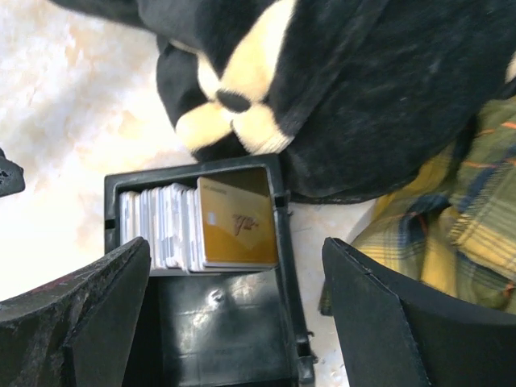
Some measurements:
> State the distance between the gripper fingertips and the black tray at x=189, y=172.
About 97 mm
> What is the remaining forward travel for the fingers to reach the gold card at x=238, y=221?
About 69 mm
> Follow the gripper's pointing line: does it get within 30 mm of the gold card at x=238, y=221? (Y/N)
N
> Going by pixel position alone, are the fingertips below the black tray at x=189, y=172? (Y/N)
Y
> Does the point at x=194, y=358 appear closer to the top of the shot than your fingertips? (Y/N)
N
